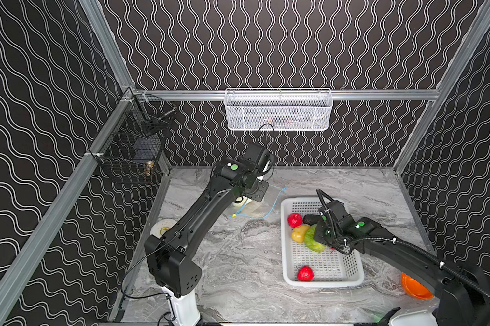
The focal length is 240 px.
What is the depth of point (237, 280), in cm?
87.9
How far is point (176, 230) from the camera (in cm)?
47.5
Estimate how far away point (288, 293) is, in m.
0.849
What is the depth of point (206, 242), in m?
0.974
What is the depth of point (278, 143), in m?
1.167
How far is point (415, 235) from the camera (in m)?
0.992
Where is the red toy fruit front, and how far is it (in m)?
(305, 273), 0.833 m
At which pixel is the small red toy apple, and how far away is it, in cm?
(295, 220), 97.1 cm
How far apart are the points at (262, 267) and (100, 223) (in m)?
0.566
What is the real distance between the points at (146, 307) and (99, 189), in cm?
42.4
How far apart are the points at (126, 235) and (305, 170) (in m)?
0.840
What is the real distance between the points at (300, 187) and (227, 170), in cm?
64.8
